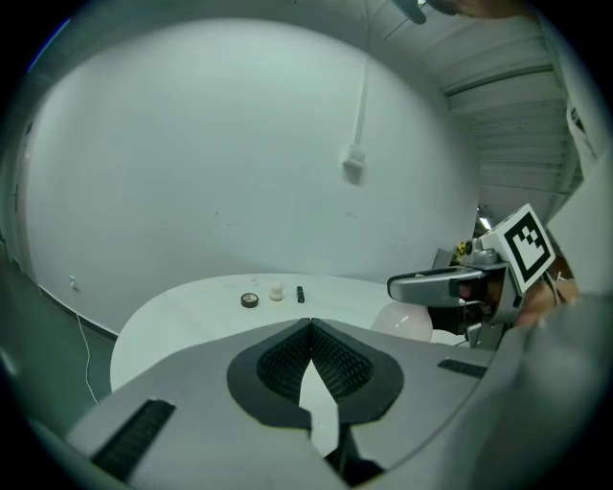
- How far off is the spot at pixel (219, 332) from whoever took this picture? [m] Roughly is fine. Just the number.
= 0.26
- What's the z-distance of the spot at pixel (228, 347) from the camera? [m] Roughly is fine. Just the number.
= 0.06
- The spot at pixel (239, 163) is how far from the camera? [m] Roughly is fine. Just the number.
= 0.49
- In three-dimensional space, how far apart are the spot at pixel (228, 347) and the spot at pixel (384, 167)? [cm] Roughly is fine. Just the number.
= 86
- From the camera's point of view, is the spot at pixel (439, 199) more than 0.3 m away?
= yes
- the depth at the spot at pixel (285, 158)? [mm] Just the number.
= 529
